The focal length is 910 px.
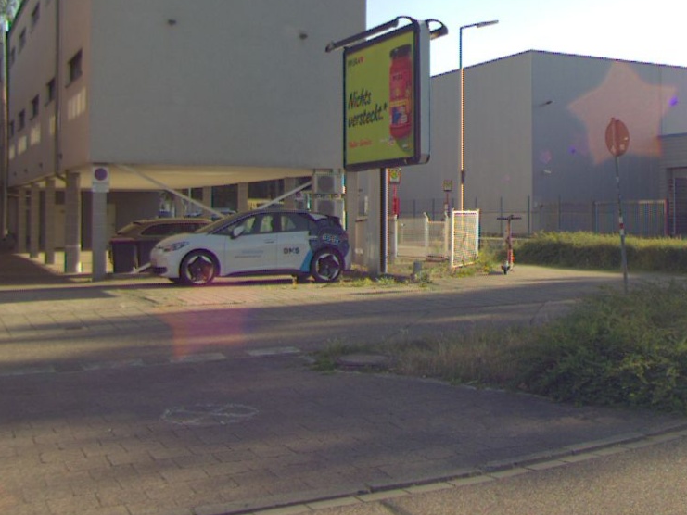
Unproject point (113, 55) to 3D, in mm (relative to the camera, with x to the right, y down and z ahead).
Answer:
(-5458, -4706, 22557)

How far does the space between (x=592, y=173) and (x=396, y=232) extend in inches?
1187

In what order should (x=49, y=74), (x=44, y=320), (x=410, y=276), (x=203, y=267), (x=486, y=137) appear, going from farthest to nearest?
(x=486, y=137) → (x=49, y=74) → (x=203, y=267) → (x=410, y=276) → (x=44, y=320)

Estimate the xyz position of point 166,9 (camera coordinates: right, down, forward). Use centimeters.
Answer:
(-430, -590, 2293)

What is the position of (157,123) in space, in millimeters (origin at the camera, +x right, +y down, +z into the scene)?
(-4512, -3193, 23048)

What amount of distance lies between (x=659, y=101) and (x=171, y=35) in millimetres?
42692

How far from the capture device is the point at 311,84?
24548 millimetres

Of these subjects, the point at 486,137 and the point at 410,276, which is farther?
the point at 486,137

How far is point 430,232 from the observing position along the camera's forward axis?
26926mm

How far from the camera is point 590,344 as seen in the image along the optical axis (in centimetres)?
799

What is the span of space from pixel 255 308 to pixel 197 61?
12654 millimetres

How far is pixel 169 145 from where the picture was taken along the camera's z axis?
23.2 metres

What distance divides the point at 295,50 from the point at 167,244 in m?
7.73

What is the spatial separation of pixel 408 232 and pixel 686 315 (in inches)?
792

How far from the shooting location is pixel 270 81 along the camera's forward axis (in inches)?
949

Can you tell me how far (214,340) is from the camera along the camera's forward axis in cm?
988

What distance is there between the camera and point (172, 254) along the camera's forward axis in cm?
1902

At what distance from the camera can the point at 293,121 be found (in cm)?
2439

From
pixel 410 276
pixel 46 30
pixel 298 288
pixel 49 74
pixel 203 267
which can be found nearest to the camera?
pixel 298 288

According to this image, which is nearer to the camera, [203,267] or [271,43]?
[203,267]

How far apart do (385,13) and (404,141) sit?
8.45 feet

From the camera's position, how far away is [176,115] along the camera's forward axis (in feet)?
76.2

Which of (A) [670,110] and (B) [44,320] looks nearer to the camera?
(B) [44,320]
